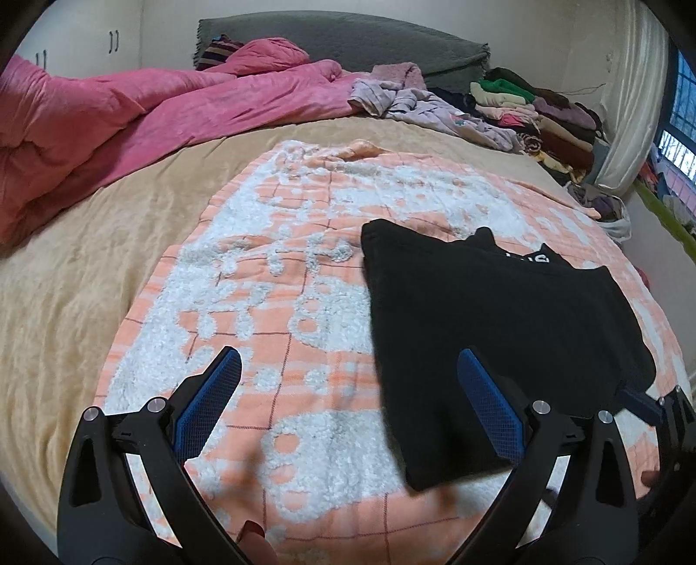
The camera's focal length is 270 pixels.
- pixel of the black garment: (491,330)
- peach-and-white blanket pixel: (270,277)
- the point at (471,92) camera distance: 1434 millimeters.
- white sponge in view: N.
